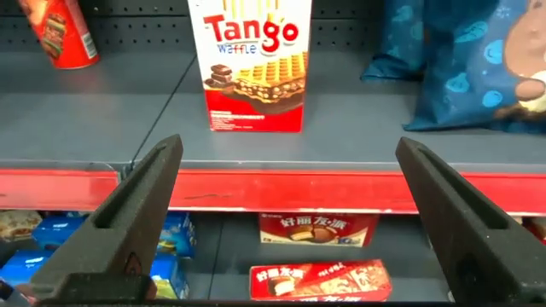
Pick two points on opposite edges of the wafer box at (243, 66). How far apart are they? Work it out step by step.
Real size: about 9.8 cm
Edge pixels: (200, 66), (307, 66)
Size in pixels = 307 - 200 = 107 px
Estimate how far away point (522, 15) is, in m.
0.231
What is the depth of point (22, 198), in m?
0.273
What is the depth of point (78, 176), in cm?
26.3
